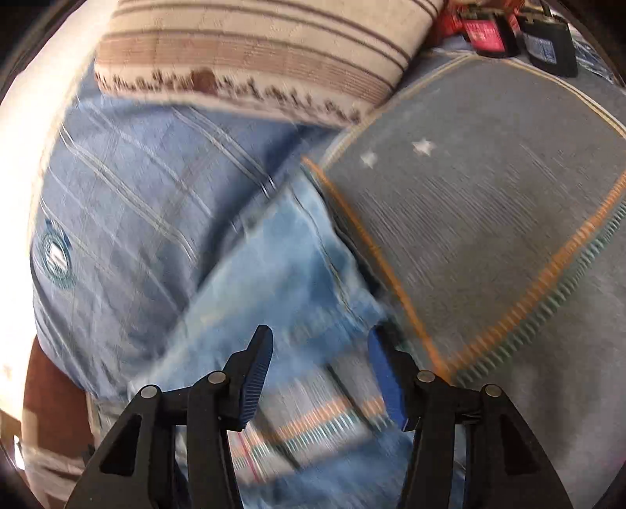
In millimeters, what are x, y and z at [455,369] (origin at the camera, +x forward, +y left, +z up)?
(107, -77, -57)

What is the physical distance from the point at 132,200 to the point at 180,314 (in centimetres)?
25.1

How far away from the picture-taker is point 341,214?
20.7cm

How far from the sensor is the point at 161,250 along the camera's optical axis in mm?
373

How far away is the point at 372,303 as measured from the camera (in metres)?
0.156

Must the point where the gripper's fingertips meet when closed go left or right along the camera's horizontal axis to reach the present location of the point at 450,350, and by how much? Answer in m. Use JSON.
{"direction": "right", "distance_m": 0.074}

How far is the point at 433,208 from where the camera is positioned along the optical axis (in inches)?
6.03

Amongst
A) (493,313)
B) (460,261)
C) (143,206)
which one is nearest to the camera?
(493,313)

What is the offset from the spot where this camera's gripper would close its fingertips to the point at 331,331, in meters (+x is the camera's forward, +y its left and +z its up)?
(0.042, -0.010, -0.011)

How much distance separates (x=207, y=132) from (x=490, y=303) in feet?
1.288

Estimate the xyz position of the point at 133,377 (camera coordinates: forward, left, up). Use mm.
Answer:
(453, 488, -298)

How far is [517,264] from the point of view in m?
0.105

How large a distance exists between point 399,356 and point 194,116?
0.390 metres

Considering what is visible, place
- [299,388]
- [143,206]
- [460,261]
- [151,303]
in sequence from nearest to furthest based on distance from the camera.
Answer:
[460,261] < [299,388] < [143,206] < [151,303]

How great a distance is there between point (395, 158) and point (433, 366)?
0.560ft

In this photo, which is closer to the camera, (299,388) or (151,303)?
(299,388)

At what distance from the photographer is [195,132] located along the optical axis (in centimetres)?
29.1

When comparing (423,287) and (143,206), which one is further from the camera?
(143,206)

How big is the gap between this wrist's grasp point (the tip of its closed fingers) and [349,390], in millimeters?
52

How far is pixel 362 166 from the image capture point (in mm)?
214

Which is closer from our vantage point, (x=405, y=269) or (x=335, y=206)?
(x=405, y=269)

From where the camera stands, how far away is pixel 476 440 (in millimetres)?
45

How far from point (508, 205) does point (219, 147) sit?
1.192 feet

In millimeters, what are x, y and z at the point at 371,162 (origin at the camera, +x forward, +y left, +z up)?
(210, -53, 98)

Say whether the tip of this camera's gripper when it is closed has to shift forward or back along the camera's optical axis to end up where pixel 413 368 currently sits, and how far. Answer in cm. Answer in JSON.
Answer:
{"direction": "back", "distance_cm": 4.7}

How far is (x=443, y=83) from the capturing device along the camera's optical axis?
185 millimetres

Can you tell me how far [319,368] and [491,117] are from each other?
258 millimetres
